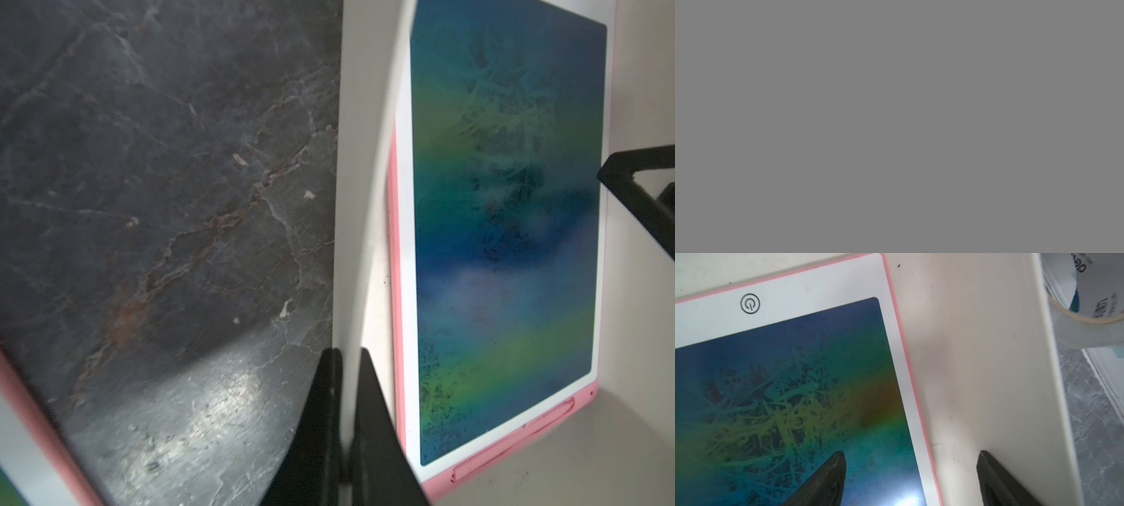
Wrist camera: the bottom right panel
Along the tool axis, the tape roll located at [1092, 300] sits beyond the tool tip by 0.06m.
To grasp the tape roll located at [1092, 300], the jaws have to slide right.
